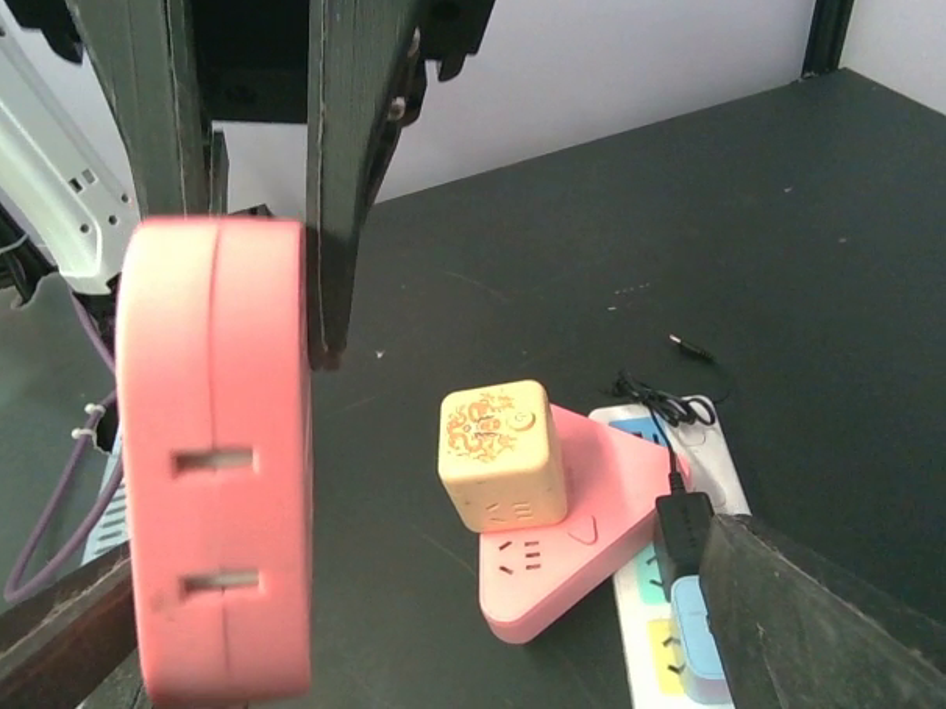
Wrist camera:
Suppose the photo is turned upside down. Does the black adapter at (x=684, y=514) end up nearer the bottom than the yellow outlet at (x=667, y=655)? yes
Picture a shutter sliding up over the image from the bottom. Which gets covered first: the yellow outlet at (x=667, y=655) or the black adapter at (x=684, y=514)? the yellow outlet
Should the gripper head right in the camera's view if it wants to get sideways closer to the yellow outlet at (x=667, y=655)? yes
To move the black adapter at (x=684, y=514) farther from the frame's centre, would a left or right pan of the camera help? left
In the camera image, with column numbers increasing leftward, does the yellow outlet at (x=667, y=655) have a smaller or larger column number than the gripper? smaller
